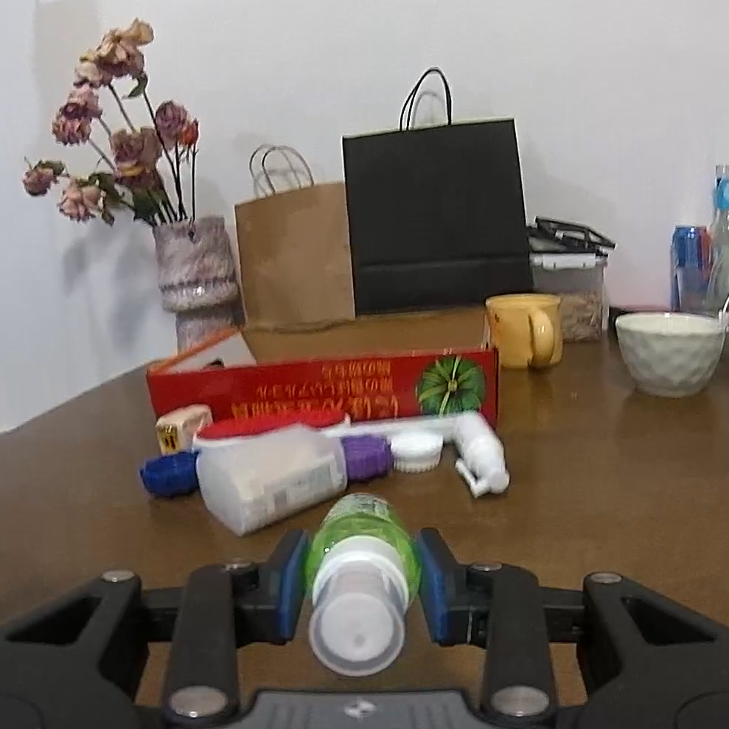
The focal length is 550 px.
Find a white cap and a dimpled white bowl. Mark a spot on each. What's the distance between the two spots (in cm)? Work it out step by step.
White cap: at (358, 589), depth: about 11.1 cm
Dimpled white bowl: at (669, 353), depth: about 46.3 cm
Difference across the image: about 30.7 cm
Depth difference = 46.3 - 11.1 = 35.2 cm
Total distance = sqrt(difference across the image^2 + depth difference^2) = sqrt(30.7^2 + 35.2^2) = 46.7 cm
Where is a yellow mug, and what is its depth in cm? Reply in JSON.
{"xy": [526, 323], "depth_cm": 62.2}
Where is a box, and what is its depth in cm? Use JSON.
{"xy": [427, 363], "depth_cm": 46.0}
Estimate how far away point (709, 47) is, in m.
0.624
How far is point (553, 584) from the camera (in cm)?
25.6
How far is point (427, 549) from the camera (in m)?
0.125
